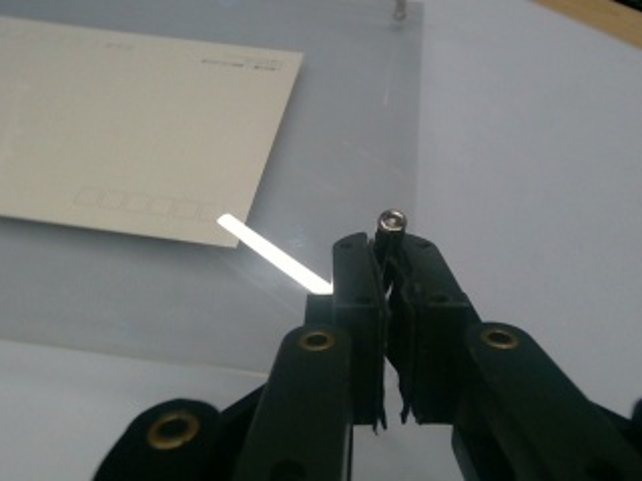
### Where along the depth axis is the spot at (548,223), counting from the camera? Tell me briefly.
It's roughly 192 mm from the lens.

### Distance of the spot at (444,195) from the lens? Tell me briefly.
About 199 mm from the camera.

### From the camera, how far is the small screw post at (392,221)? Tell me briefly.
That's 103 mm.

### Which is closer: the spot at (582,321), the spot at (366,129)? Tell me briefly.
Looks like the spot at (582,321).

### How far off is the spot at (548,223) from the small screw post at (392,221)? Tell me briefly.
roughly 124 mm

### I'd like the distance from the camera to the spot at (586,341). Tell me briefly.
The camera is 160 mm from the spot at (586,341).

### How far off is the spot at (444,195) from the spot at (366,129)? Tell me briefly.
54 mm or so.

